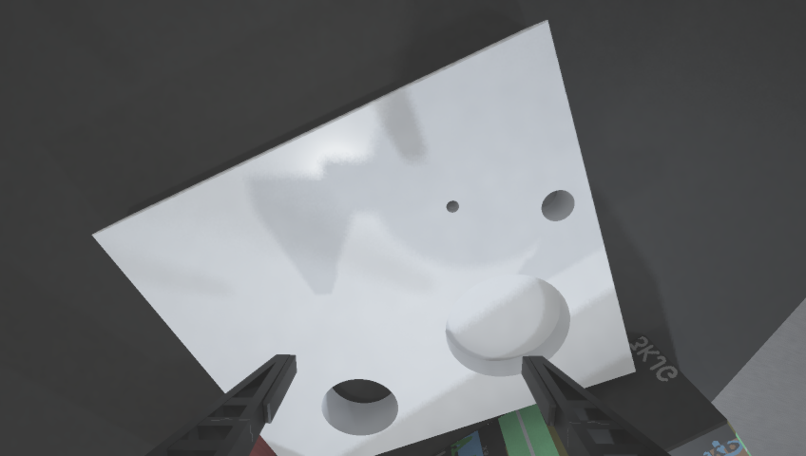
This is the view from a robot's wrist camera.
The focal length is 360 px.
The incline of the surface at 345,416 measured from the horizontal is 90°.
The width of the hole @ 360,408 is 3.6 centimeters.
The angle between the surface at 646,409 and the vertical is 0°.
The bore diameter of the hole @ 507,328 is 5.3 centimeters.
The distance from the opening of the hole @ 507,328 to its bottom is 1.0 centimeters.
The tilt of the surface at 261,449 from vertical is 0°.
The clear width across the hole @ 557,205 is 1.2 centimeters.
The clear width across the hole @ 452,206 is 0.5 centimeters.
